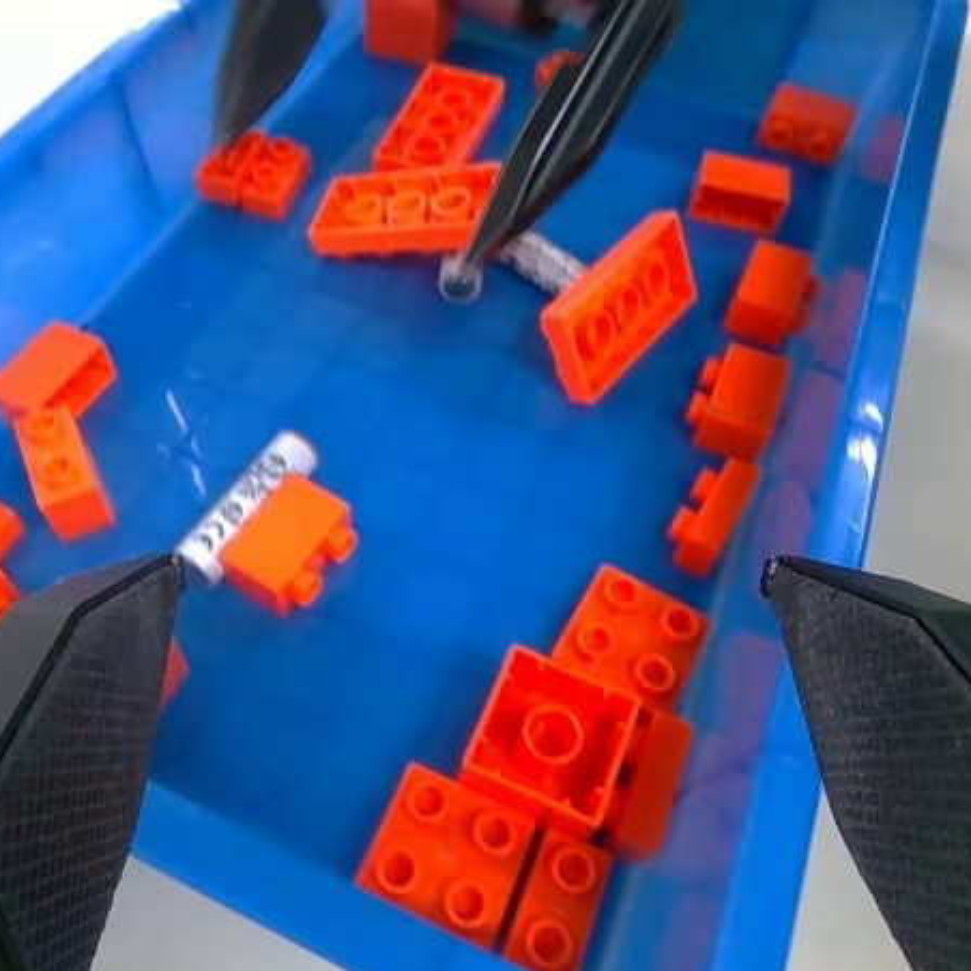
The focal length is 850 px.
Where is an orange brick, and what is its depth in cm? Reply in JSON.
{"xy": [615, 303], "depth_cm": 25.0}
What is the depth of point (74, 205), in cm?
24.2
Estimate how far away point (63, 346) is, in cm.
23.9
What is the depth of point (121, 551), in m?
0.223
